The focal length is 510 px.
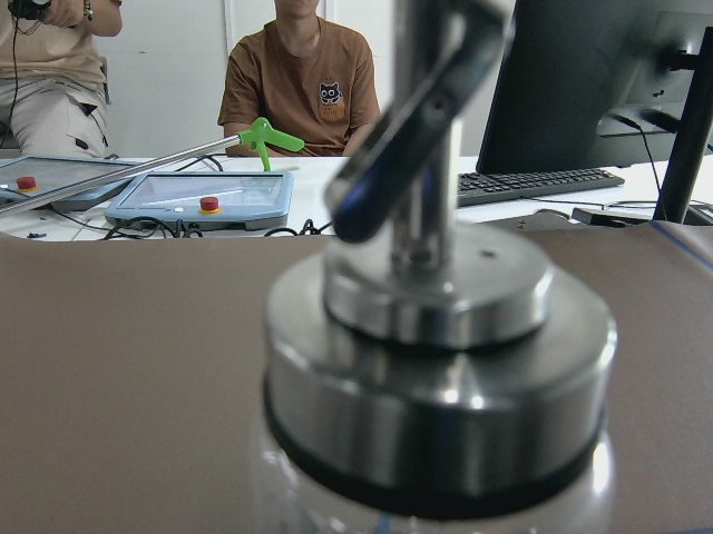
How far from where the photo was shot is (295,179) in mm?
1088

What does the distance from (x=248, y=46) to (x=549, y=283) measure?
158.9 centimetres

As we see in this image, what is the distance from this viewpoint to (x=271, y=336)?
0.583ft

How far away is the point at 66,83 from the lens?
1.389m

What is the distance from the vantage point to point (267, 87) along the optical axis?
1.573 meters

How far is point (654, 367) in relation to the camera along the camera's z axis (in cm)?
40.0

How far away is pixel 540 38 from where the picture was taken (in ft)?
2.052

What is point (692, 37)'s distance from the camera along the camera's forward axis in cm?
69.4

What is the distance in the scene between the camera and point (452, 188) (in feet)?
0.556

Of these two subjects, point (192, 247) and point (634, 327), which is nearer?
point (634, 327)

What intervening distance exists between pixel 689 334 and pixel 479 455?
1.243 feet

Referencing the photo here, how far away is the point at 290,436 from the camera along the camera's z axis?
0.571 ft

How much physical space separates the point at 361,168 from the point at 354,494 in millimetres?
103

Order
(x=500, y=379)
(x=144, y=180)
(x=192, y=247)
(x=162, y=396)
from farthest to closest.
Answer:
(x=144, y=180)
(x=192, y=247)
(x=162, y=396)
(x=500, y=379)

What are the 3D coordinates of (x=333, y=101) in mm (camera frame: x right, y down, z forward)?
(-75, -509, 1601)

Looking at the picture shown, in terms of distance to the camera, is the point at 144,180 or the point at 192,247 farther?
the point at 144,180

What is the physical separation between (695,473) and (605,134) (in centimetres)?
55.5

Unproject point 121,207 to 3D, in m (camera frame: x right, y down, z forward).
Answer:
(-0.385, -0.095, 0.841)

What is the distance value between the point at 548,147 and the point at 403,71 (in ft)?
2.065

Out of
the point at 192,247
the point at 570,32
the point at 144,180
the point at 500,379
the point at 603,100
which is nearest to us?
the point at 500,379

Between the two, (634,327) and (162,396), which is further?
(634,327)

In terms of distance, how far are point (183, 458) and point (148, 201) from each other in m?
0.655

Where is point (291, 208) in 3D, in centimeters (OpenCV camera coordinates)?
(-12.2, -10.4, 94.2)
